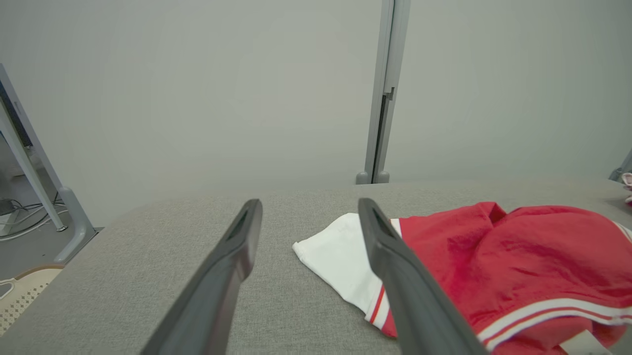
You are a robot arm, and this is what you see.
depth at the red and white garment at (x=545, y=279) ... 21.7cm
